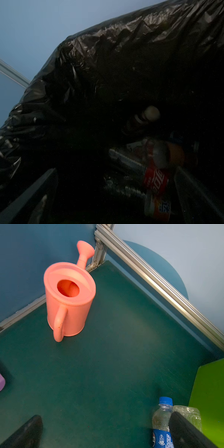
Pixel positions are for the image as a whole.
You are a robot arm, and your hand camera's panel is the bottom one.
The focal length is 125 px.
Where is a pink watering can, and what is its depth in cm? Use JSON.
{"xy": [69, 301], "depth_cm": 21.6}
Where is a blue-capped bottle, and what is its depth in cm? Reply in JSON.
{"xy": [161, 419], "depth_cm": 28.5}
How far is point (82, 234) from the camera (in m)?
0.357
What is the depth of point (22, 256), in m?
0.256
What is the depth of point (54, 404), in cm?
25.5
